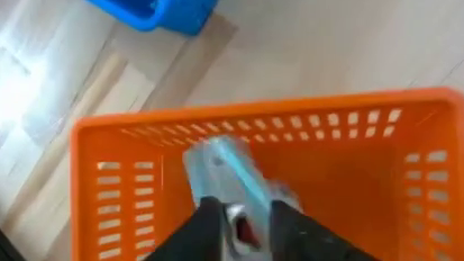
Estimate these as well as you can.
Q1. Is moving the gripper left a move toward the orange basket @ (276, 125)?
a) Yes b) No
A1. b

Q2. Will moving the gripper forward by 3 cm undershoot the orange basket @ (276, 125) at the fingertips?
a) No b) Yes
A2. b

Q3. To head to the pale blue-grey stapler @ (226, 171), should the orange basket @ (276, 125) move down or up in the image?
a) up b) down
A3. b

